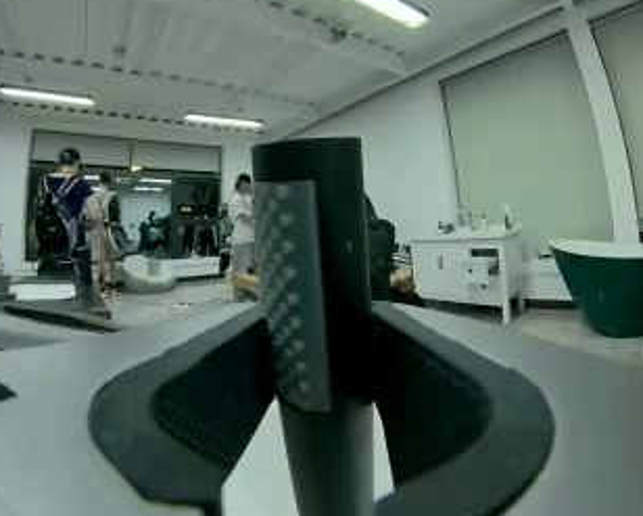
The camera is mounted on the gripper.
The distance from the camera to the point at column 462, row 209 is 311.3 cm.
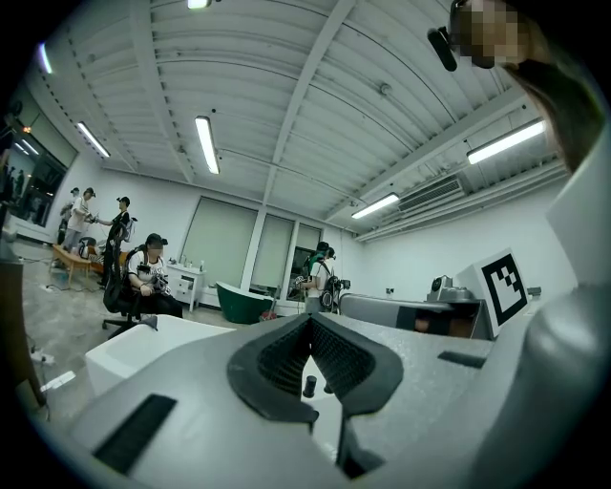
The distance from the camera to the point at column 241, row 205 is 344.6 cm.
